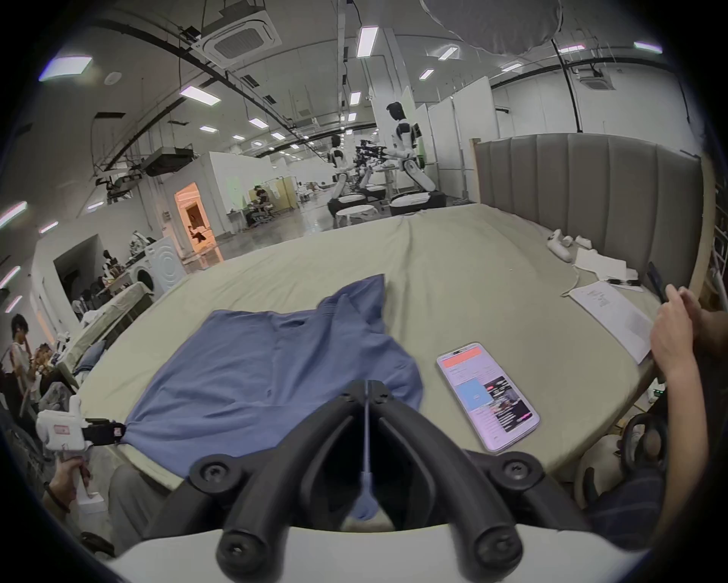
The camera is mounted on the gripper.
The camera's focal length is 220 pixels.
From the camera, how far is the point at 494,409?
Its depth is about 18.7 centimetres.
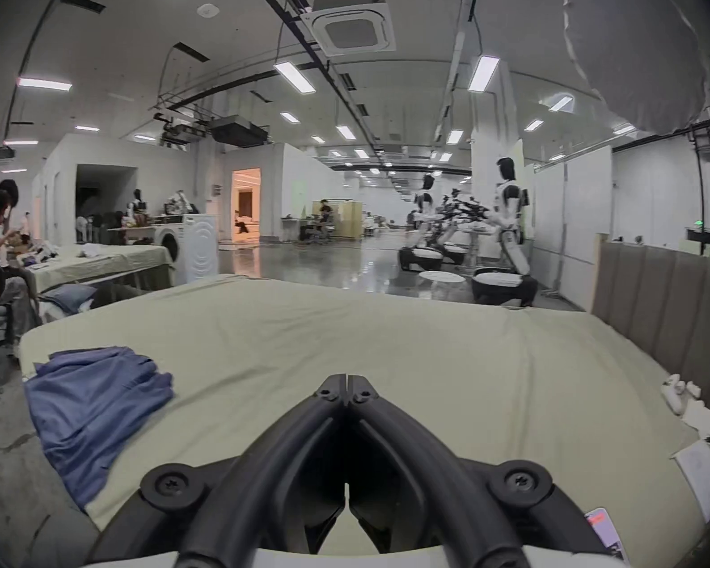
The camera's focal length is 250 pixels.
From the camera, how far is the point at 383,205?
Its depth is about 808.1 centimetres.
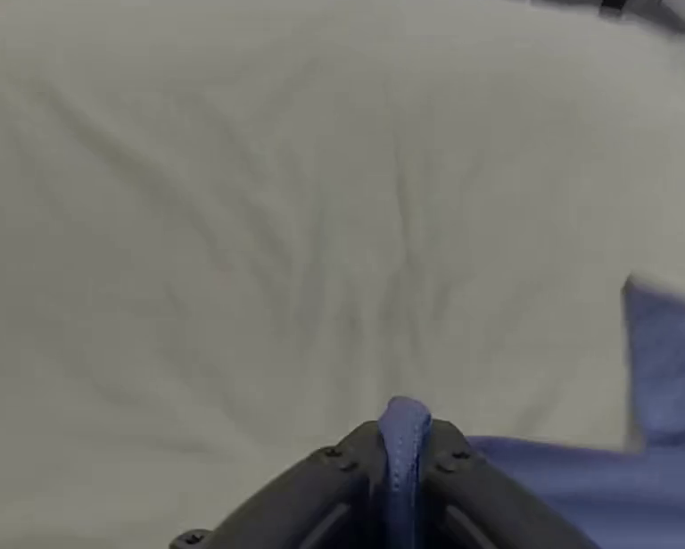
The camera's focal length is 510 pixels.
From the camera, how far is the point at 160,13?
Its depth is about 65.3 centimetres.
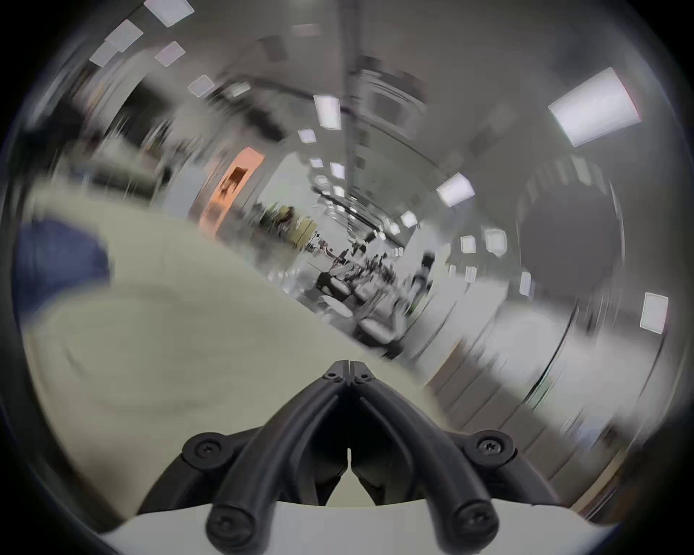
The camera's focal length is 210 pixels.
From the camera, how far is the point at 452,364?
Its depth is about 104.6 centimetres.
